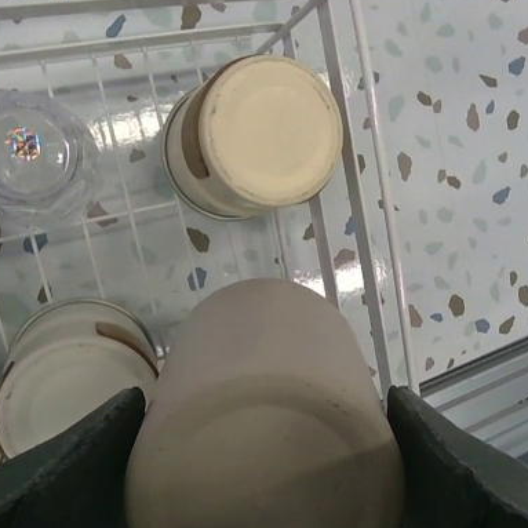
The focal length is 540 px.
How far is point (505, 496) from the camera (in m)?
0.074
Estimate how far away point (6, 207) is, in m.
0.214
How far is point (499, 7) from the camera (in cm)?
41.2
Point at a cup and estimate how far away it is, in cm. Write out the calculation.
Position in the image: (265, 479)
Edges: (126, 506), (383, 412)
Span in pixels = √((383 - 126)² + (506 - 412)²) = 274 px
Physical span ≈ 5.6 cm
Distance from the camera = focal length · physical span / span in pixels = 540 · 5.6 / 274 = 11.0 cm
